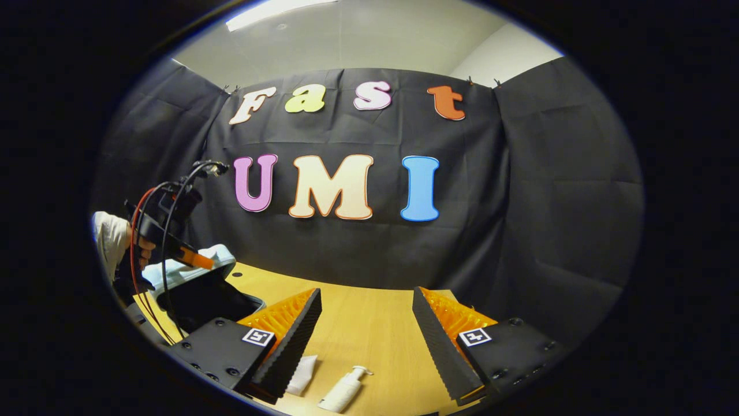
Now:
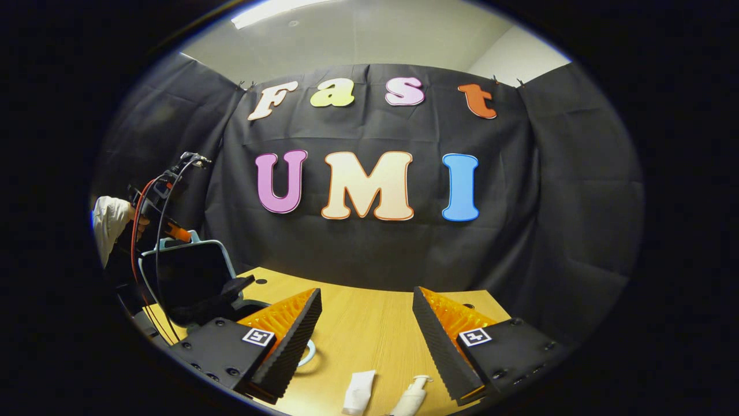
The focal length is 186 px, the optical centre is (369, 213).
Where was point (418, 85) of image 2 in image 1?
[386, 89]
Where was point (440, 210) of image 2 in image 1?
[399, 210]
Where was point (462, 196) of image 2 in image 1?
[421, 197]
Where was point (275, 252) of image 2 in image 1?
[249, 247]
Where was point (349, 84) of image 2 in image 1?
[321, 90]
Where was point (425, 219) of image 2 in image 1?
[384, 218]
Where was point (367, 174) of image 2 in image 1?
[330, 176]
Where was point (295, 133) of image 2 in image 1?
[269, 137]
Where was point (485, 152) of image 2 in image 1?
[448, 154]
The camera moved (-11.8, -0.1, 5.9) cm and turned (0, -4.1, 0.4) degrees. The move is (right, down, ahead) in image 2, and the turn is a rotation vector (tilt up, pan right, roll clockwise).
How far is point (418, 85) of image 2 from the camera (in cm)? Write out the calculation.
Same point in image 1: (386, 89)
Lens distortion: too large to triangulate
Depth by eye ≈ 82.3 cm
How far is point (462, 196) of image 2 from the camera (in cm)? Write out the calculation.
Same point in image 1: (421, 197)
Lens distortion: too large to triangulate
Depth by eye ≈ 76.7 cm
